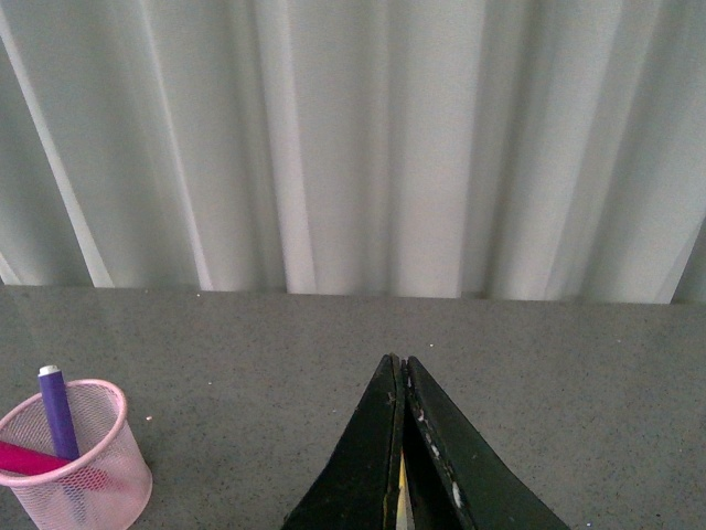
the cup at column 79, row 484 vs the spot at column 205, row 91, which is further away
The spot at column 205, row 91

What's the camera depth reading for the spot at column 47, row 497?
29.4 cm

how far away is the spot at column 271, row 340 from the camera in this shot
55.2 cm

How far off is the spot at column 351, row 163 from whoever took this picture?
55.1 cm

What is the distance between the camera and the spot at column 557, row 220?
56.4 cm

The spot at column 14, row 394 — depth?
47.4 cm

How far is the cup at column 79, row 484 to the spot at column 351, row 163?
42.0 cm

